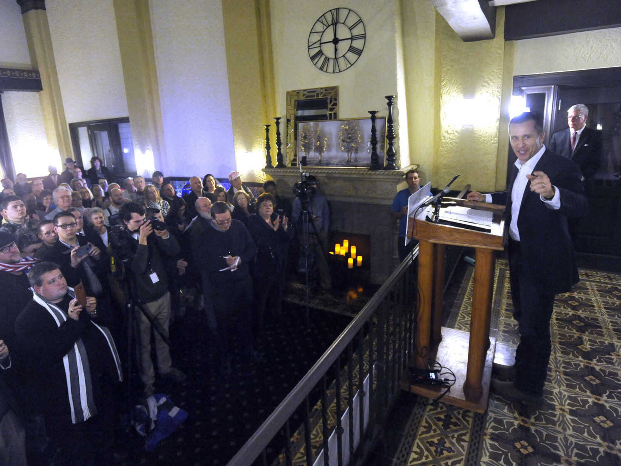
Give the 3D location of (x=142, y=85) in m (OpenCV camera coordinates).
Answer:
(-3.19, -2.80, 7.09)

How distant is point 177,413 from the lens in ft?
9.05

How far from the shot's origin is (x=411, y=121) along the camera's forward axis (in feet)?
17.3

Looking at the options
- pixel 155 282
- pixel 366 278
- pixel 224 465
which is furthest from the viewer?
pixel 366 278

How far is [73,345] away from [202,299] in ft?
6.66

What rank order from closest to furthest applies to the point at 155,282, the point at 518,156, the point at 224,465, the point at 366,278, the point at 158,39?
the point at 518,156 < the point at 224,465 < the point at 155,282 < the point at 366,278 < the point at 158,39

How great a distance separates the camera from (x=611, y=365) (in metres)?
2.64

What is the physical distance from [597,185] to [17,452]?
19.0ft

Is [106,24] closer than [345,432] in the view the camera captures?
No

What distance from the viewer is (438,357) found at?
2.65 m

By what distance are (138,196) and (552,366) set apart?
5137 millimetres

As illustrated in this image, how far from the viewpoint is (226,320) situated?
332cm

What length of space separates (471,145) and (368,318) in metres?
4.01

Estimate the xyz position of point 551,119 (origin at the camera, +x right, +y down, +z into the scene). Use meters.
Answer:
(2.89, -1.36, 4.53)

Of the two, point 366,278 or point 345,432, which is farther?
point 366,278

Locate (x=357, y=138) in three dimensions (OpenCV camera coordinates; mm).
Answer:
(654, -1326, 5278)

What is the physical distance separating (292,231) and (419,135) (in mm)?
2417

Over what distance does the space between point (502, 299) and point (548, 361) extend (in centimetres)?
129

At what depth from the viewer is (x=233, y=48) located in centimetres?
604

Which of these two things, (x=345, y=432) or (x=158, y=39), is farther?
(x=158, y=39)

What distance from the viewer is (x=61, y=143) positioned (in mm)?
9253

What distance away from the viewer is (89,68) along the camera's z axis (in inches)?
329

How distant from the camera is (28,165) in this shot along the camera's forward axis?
29.8ft
